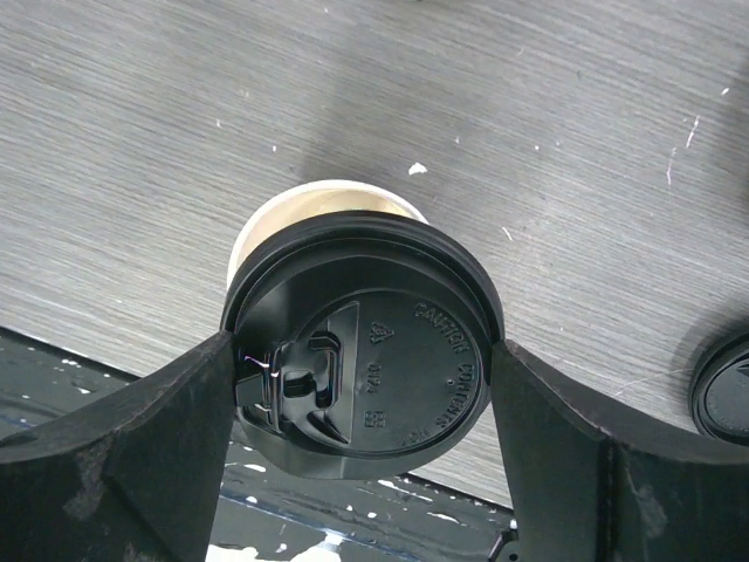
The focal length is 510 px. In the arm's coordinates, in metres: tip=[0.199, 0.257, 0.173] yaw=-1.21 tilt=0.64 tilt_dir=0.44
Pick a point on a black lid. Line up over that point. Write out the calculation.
Black lid: at (362, 313)
Where the gripper would land: (365, 348)
Offset right in the picture ≈ 0.000 m
Offset up in the picture ≈ 0.015 m
Picture right, in the arm's axes = (cos(yaw), sin(yaw)) = (cos(-1.21), sin(-1.21)) = (0.353, -0.936)
Picture up, in the arm's axes = (-sin(yaw), cos(yaw)) = (0.936, 0.353)
Move = offset right × picture right + offset up × picture up = 0.000 × (0.353, -0.936) + 0.015 × (0.936, 0.353) = (0.014, 0.005) m
Goal = tip + move = (0.199, 0.257) + (0.014, 0.005) = (0.213, 0.262) m
Distance to move = √(0.014² + 0.005²) = 0.015 m
Already lined up (within 0.02 m)? 0.015 < 0.02, so yes
